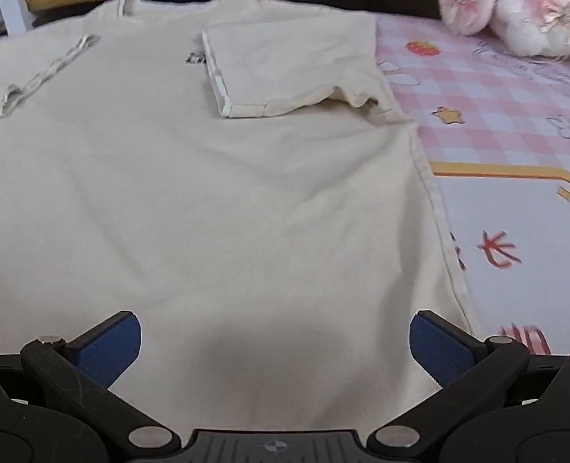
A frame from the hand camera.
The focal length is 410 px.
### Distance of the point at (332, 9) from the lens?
18.0 inches

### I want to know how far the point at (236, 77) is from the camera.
12.9 inches

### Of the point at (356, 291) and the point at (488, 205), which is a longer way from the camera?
the point at (488, 205)

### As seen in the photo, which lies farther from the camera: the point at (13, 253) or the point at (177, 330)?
the point at (13, 253)

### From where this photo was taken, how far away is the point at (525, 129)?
11.8 inches

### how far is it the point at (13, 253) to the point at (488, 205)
11.4 inches

